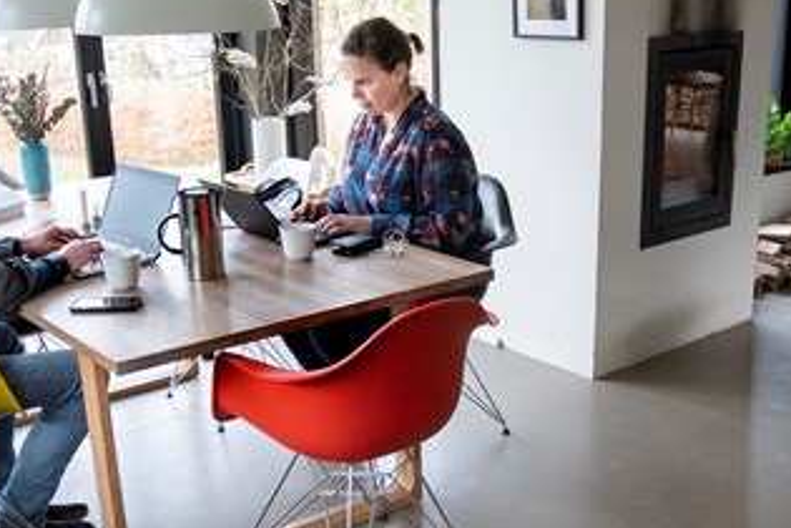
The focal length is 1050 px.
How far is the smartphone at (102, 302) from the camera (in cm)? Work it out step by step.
Opposite edges: (69, 306), (144, 304)
Physical size across the line of sight ~ 17.7 cm
Apparent size = sqrt((144 - 69)**2 + (306 - 304)**2) = 75 px
Distance from the camera = focal length * physical size / apparent size = 1050 * 17.7 / 75 = 247.8 cm
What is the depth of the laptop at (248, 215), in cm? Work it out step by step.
Opposite edges: (202, 182), (278, 240)
Physical size across the line of sight ~ 27.8 cm
Apparent size = sqrt((278 - 202)**2 + (240 - 182)**2) = 96 px
Distance from the camera = focal length * physical size / apparent size = 1050 * 27.8 / 96 = 304.1 cm
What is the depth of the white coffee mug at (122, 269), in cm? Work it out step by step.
Opposite edges: (120, 244), (120, 293)
Physical size across the line of sight ~ 11.8 cm
Apparent size = 293 - 244 = 49 px
Distance from the camera = focal length * physical size / apparent size = 1050 * 11.8 / 49 = 252.9 cm
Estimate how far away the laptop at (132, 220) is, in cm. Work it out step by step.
Opposite edges: (168, 172), (143, 265)
Physical size across the line of sight ~ 26.0 cm
Apparent size = sqrt((168 - 143)**2 + (265 - 172)**2) = 96 px
Distance from the camera = focal length * physical size / apparent size = 1050 * 26.0 / 96 = 284.4 cm
